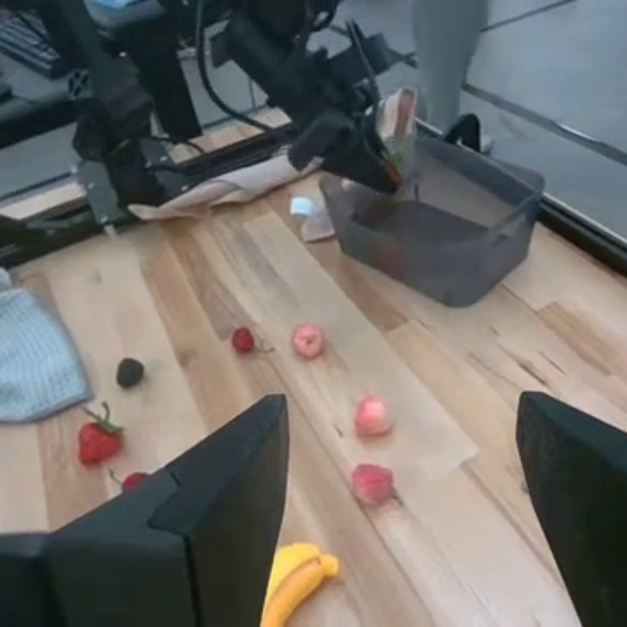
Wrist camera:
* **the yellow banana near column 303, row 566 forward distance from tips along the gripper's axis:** 18.0 centimeters
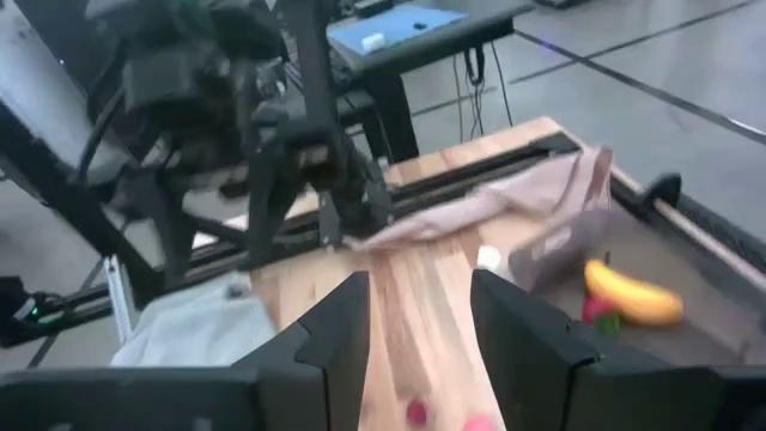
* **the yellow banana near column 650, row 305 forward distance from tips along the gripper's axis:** 23.2 centimeters
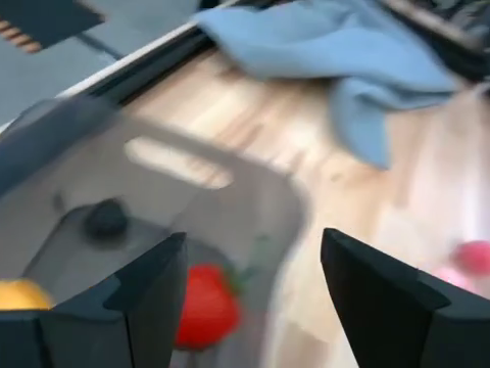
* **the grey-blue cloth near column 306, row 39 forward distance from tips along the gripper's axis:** 29.7 centimeters
